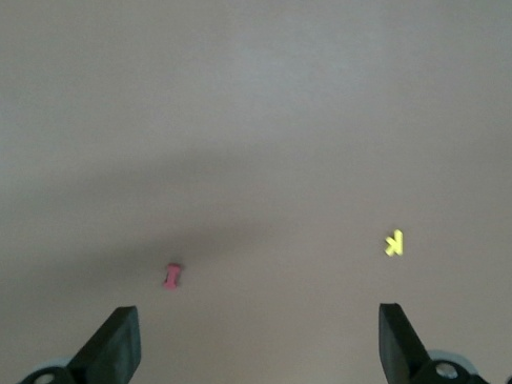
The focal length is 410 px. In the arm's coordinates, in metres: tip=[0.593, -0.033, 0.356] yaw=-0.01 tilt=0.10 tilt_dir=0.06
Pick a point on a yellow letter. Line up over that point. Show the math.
Yellow letter: pixel (395, 242)
Going straight down, the gripper lands at: (248, 176)
Offset right in the picture ≈ 0.200 m
Offset up in the picture ≈ -0.097 m
Picture right, in the arm's axes = (cos(yaw), sin(yaw)) = (cos(-0.01), sin(-0.01)) = (1.000, -0.010)
Picture up, in the arm's axes = (-sin(yaw), cos(yaw)) = (0.010, 1.000)
Move = offset right * picture right + offset up * picture up = 0.200 * (1.000, -0.010) + (-0.097) * (0.010, 1.000) = (0.199, -0.099) m
New position = tip + move = (0.593, -0.033) + (0.199, -0.099) = (0.792, -0.132) m
Length of the move = sqrt(0.199^2 + (-0.099)^2) = 0.222 m
Lined up already (within 0.02 m)? 0.222 >= 0.02, so no
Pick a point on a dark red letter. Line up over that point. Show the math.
Dark red letter: pixel (171, 276)
Going straight down, the gripper lands at: (248, 176)
Offset right in the picture ≈ -0.104 m
Offset up in the picture ≈ -0.129 m
Picture right, in the arm's axes = (cos(yaw), sin(yaw)) = (cos(-0.01), sin(-0.01)) = (1.000, -0.010)
Picture up, in the arm's axes = (-sin(yaw), cos(yaw)) = (0.010, 1.000)
Move = offset right * picture right + offset up * picture up = -0.104 * (1.000, -0.010) + (-0.129) * (0.010, 1.000) = (-0.105, -0.128) m
New position = tip + move = (0.593, -0.033) + (-0.105, -0.128) = (0.488, -0.161) m
Length of the move = sqrt((-0.105)^2 + (-0.128)^2) = 0.166 m
Lined up already (within 0.02 m)? 0.166 >= 0.02, so no
